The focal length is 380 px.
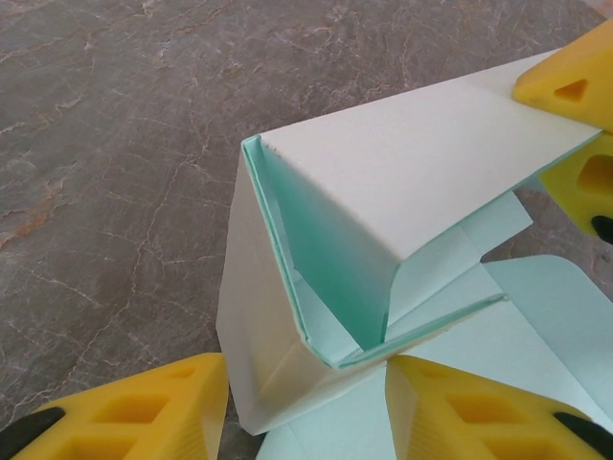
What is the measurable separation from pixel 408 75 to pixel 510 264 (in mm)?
155

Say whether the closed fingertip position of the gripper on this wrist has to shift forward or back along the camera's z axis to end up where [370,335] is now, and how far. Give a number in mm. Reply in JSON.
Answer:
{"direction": "back", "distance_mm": 23}

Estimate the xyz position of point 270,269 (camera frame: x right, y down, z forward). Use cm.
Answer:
(-0.6, 0.7, 7.0)

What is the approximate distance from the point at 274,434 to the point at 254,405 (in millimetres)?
45

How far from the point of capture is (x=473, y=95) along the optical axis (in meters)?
0.093

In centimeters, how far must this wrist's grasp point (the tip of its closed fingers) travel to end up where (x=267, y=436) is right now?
7.0

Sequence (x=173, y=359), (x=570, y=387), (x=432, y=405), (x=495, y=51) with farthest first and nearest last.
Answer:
(x=495, y=51), (x=570, y=387), (x=173, y=359), (x=432, y=405)

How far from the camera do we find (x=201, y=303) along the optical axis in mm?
162

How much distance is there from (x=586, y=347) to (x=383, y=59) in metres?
0.228

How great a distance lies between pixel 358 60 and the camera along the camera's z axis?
27.1 cm

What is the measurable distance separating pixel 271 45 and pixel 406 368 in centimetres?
23.5

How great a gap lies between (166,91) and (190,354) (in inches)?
5.64

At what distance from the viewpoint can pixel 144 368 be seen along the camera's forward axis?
14.4 cm

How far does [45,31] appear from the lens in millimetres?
205

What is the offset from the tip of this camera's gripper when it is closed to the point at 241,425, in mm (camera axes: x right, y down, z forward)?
(-24, 40, 49)

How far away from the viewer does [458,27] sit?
0.336 m

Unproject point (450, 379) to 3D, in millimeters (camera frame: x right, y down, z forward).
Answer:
(30, 30, 74)

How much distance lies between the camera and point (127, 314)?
0.496 feet

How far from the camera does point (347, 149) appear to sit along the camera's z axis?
0.071 metres

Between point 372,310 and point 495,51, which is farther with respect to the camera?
point 495,51

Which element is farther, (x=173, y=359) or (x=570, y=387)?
(x=570, y=387)

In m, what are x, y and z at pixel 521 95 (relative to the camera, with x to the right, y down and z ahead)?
(0.053, -0.033, 0.091)

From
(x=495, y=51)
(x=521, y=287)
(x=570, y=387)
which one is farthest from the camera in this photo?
(x=495, y=51)

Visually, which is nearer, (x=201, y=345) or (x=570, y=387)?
(x=201, y=345)

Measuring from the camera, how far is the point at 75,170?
173 mm

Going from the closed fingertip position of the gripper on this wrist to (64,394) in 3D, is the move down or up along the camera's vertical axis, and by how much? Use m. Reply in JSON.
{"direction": "down", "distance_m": 0.024}

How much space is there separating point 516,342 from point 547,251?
7.3 centimetres
